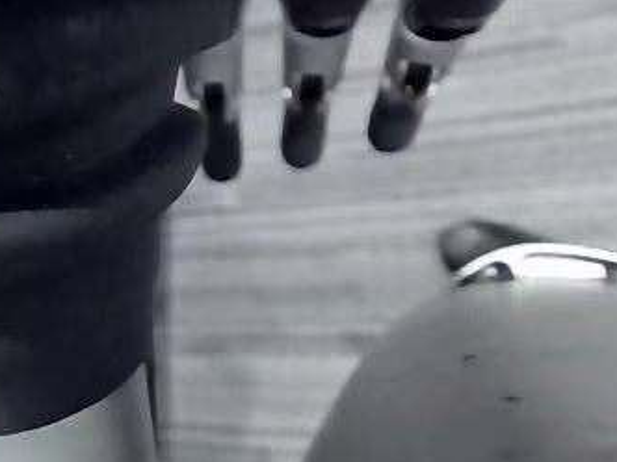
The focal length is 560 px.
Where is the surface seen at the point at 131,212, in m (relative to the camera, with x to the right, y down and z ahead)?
(-0.019, -0.002, 0.059)

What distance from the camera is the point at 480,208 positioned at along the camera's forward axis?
0.590 meters

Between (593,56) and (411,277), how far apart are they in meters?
0.276

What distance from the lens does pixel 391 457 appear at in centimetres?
9.7

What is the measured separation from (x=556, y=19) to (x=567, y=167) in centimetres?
15.0

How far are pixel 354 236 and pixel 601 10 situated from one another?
1.066 feet

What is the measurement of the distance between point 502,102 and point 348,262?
227 mm

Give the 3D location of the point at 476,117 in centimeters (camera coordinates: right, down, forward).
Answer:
(17.2, -11.7, 59.8)

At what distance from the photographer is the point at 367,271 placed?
0.619 m

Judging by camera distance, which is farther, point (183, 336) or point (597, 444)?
point (183, 336)

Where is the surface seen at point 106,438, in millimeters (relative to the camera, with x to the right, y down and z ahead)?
(-26, 27, 70)

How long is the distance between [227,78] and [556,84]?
1.735ft

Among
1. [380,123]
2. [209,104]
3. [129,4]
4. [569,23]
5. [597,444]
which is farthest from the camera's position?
[569,23]

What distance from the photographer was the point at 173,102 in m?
0.067

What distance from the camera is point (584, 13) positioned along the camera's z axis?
1.887 feet

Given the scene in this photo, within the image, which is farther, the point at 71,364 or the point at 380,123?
the point at 380,123

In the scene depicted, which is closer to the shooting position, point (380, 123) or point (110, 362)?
point (110, 362)

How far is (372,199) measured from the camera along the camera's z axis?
62.4 centimetres

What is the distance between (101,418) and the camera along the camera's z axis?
69mm

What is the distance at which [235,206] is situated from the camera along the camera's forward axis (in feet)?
2.210

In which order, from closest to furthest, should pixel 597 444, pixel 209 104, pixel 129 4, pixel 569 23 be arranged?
pixel 129 4
pixel 597 444
pixel 209 104
pixel 569 23

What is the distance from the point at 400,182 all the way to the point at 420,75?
474 mm

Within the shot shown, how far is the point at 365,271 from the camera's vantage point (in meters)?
0.620
